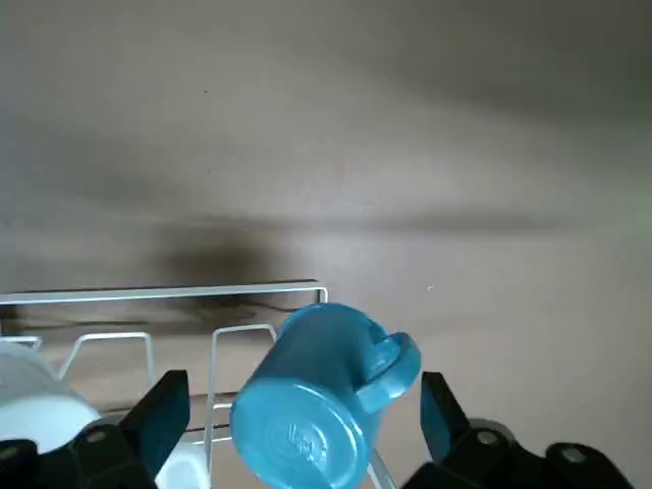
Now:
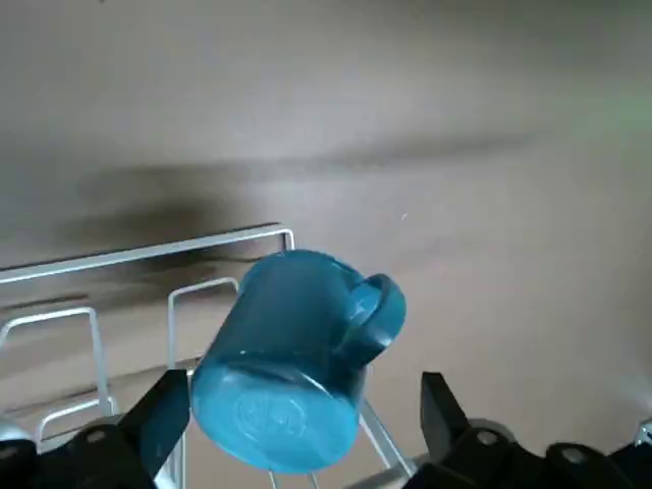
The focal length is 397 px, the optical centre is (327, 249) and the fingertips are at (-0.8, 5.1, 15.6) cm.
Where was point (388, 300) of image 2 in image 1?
[406, 355]
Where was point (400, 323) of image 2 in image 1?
[415, 376]
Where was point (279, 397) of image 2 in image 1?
[305, 426]
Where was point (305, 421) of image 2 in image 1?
[325, 448]
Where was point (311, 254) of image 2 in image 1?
[343, 308]
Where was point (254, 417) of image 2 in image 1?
[282, 442]
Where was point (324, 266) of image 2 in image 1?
[354, 320]
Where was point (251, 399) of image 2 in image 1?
[281, 426]
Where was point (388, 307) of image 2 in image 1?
[406, 361]
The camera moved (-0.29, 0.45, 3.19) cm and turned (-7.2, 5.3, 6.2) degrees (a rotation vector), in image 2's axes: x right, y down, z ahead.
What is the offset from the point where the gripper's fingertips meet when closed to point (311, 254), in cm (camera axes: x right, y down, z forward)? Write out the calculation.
Same point in image 1: (343, 308)
Lens distortion: small
Without the rotation = (343, 308) rotated by (7.2, -5.3, -6.2) degrees = (310, 258)
Disparity in y = 258 − 254 = 4 px, too small to triangulate
Depth ≈ 18.4 cm
Right of the camera = (x − centre x) × depth ÷ focal length = (311 − 327) × 18.4 ÷ 397 = -0.7 cm
Down from the camera = (y − centre y) × depth ÷ focal length = (254 − 249) × 18.4 ÷ 397 = 0.2 cm
From the fingertips = (right, down, depth) − fingertips = (-0.7, 0.2, 18.4) − (-0.8, 5.1, 15.6) = (0.1, -4.9, 2.8) cm
Is that point where the fingertips would close? no
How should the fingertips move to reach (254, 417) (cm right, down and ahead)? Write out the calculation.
Same point in image 1: (282, 442)
Lens distortion: small, but the shift is too small to rely on once the turn is undone
Depth ≈ 14.2 cm
Right of the camera = (x − centre x) × depth ÷ focal length = (254 − 327) × 14.2 ÷ 397 = -2.6 cm
Down from the camera = (y − centre y) × depth ÷ focal length = (417 − 249) × 14.2 ÷ 397 = 6.0 cm
From the fingertips = (right, down, depth) − fingertips = (-2.6, 6.0, 14.2) − (-0.8, 5.1, 15.6) = (-1.8, 0.9, -1.4) cm
Is that point where the fingertips would close? yes
